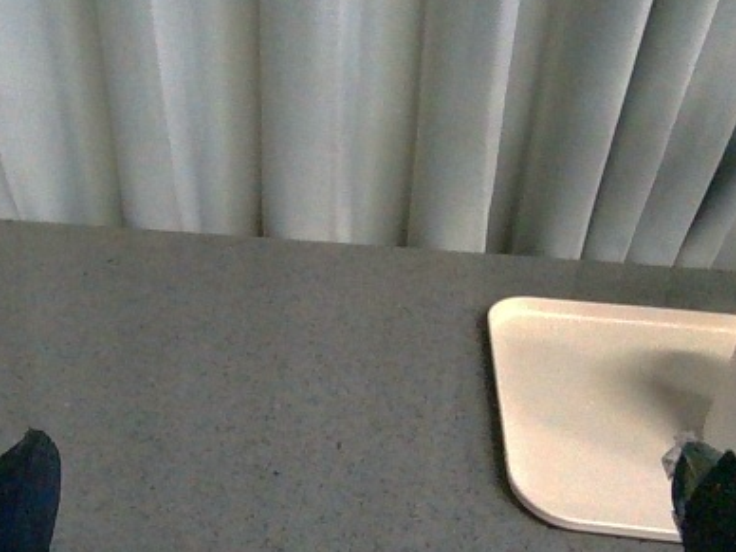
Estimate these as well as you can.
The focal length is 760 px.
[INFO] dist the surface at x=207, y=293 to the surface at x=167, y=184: 119 mm
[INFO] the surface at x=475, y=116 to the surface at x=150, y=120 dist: 267 mm
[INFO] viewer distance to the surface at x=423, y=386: 515 mm
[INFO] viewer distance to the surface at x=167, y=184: 661 mm
